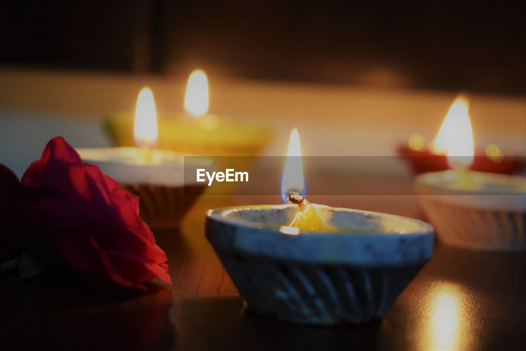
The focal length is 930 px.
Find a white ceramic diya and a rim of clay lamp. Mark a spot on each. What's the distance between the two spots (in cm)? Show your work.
White ceramic diya: pixel (318, 261), depth ≈ 27.8 cm
Rim of clay lamp: pixel (324, 245), depth ≈ 27.7 cm
Offset in the image plane ≈ 0.5 cm
Depth offset = 27.8 − 27.7 = 0.1 cm
Total distance = √(offset in the image plane² + depth offset²) = √(0.5² + 0.1²) = 0.5 cm
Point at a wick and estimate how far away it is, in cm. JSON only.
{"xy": [300, 203], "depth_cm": 32.6}
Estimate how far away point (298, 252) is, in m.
0.277
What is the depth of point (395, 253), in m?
0.282
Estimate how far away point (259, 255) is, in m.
0.280
